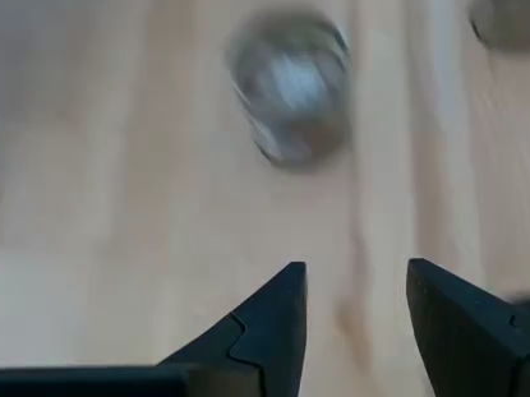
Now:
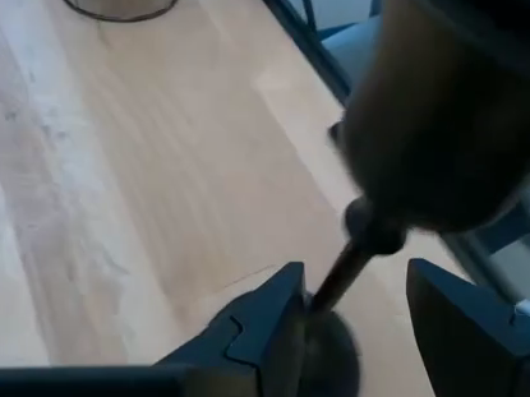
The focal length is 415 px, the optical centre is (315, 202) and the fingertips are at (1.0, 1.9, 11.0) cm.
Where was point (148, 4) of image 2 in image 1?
out of view
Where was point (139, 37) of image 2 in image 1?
[516, 71]
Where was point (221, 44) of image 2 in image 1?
out of view
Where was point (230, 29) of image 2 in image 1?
out of view
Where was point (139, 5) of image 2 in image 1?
[525, 43]
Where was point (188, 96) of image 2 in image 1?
out of view
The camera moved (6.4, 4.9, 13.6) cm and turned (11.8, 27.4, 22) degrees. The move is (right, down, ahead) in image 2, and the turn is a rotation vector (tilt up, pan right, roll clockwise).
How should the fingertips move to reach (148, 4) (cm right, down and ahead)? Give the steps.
Match in image 1: out of view, so can't triangulate
Depth by eye ≈ 26.9 cm
Right of the camera ≈ -10.9 cm
Down from the camera ≈ -13.0 cm
From the fingertips = (right, down, depth) - fingertips = (-10.9, -13.0, 26.9) - (1.0, 1.9, 11.0) = (-11.9, -14.9, 15.9) cm
Between the fingers? no
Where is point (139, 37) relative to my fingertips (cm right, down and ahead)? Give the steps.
Match in image 1: (516, 71)
Lens distortion: small
Corrected for the turn = (516, 71) rotated by (-11.8, -27.4, -22) degrees = (264, 145)
Disparity in x = 264 - 139 = 125 px
Pixels from centre = 264 - 315 = -51 px
Depth = (focal length · move right - pixels from centre · move ahead) / disparity = (415 · 6.4 - (-51) · 13.6) / 125 = (2656 - (-693.6)) / 125 = 3349.6 / 125 = 26.8 cm
Right of the camera = (x - centre x) · depth / focal length = (139 - 315) · 26.8 / 415 = -11.4 cm
Down from the camera = (y - centre y) · depth / focal length = (37 - 202) · 26.8 / 415 = -10.7 cm
From the fingertips = (right, down, depth) - fingertips = (-11.4, -10.7, 26.8) - (1.0, 1.9, 11.0) = (-12.4, -12.6, 15.8) cm
Between the fingers? no
